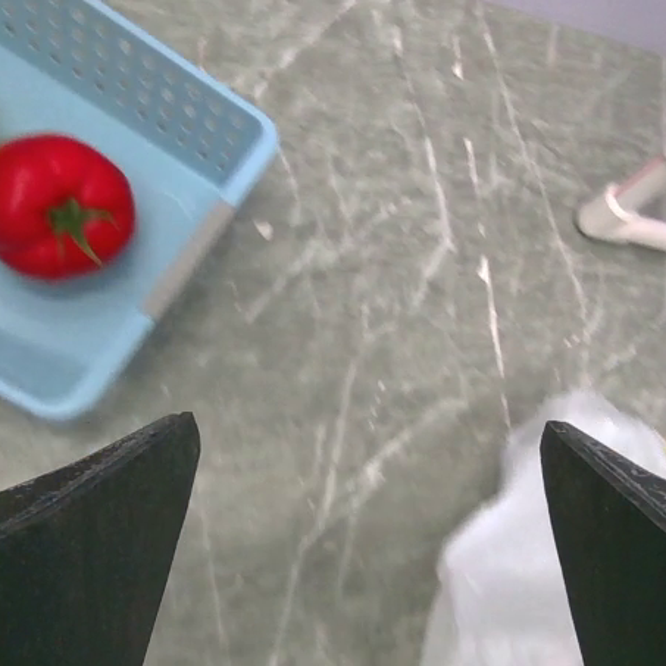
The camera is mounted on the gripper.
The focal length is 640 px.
1. If you cut the photo in half but wanted to keep the part of the basket at (199, 125), which half would you keep, left or right? Format: JSON
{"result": "left"}
2. To protect a centred gripper from the basket at (199, 125), on which side should a bumper pad go, right or left? Format: JSON
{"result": "left"}
